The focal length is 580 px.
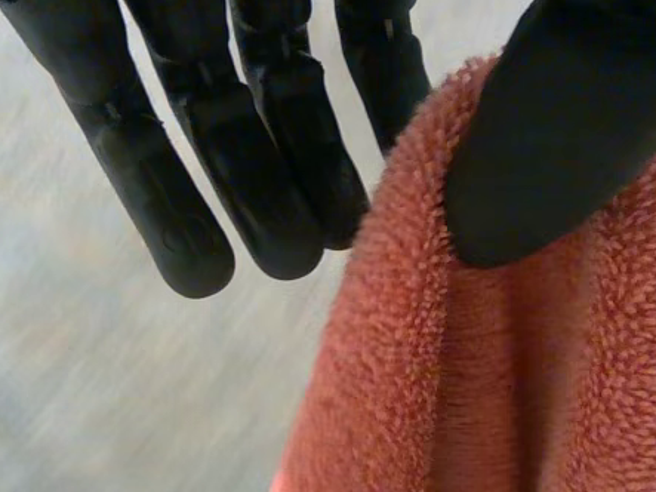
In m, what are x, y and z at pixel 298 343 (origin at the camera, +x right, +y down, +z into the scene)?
(-0.030, 0.098, 0.584)

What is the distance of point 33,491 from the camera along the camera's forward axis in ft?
1.733

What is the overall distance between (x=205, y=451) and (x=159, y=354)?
10.3cm

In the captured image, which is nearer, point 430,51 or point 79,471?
point 79,471

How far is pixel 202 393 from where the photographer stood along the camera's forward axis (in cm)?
56.3

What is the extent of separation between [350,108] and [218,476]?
0.399 metres

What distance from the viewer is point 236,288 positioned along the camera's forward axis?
584 millimetres

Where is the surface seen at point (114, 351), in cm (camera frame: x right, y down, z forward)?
(-20.3, 10.1, 55.7)

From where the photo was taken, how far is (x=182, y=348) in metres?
0.567

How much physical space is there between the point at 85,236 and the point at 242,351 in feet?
0.614

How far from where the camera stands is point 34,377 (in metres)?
0.544

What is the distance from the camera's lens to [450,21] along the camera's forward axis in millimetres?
665

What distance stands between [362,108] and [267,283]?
0.697 feet

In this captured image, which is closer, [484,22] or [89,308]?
[89,308]

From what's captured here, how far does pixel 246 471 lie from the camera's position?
55.7 centimetres

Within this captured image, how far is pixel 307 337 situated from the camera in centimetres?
58.7
